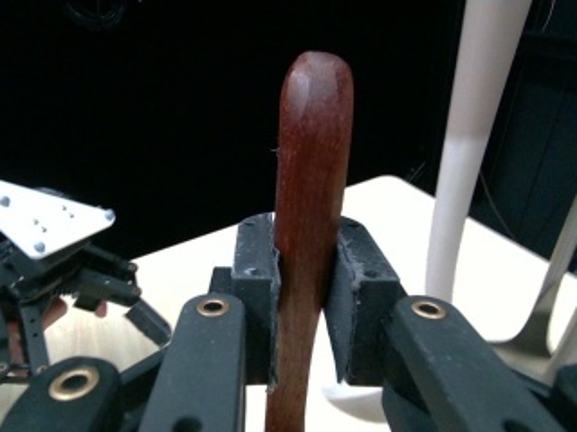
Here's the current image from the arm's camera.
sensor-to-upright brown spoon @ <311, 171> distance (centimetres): 7.8
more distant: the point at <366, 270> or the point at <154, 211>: point at <154, 211>
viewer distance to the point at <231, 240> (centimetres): 53.8
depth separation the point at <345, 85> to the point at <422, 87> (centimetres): 132.9
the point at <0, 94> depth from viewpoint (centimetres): 82.7
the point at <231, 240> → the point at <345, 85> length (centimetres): 47.4
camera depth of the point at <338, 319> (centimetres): 8.4
